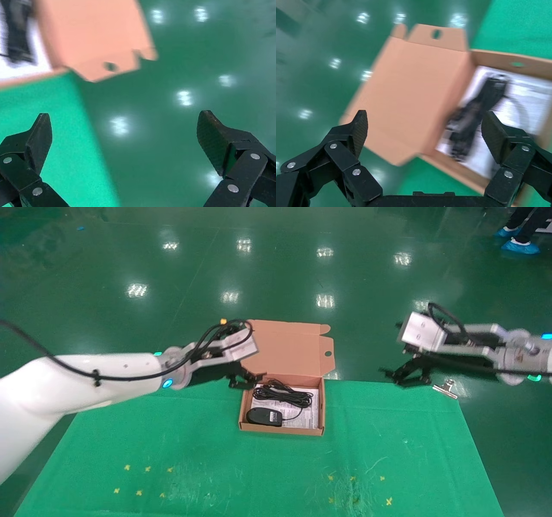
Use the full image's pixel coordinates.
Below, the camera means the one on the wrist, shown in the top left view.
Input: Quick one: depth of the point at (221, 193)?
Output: 3.2 inches.
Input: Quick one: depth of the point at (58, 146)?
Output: 17.3 inches.
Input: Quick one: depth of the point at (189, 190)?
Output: 25.6 inches.
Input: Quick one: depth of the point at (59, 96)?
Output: 18.3 inches.
